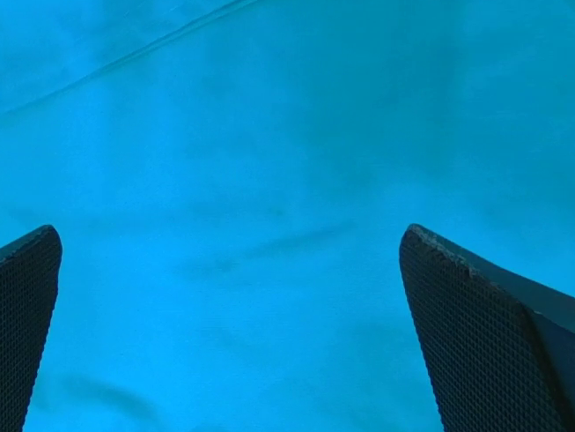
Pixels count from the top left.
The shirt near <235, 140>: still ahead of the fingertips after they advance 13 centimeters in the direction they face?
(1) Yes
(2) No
2
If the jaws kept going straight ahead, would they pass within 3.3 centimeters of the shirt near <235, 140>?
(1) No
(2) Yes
1
